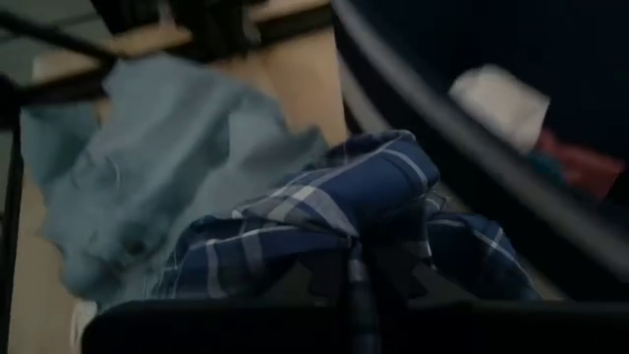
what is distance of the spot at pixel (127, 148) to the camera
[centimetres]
39.6 centimetres

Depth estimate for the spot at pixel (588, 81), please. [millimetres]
364 millimetres

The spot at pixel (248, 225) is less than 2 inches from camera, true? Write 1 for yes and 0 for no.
0

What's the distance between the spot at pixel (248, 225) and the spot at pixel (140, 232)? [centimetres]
31.7 centimetres

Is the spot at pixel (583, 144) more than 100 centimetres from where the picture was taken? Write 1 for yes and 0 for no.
0

